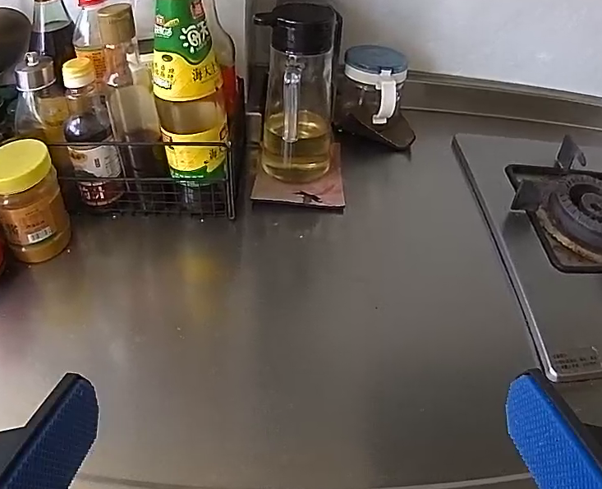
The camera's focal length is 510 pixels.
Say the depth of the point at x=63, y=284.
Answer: 45.4 cm.
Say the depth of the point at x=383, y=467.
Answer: 34.3 cm.
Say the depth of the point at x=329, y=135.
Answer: 56.2 cm.
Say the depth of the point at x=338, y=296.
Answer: 46.4 cm.
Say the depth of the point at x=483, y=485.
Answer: 33.1 cm.
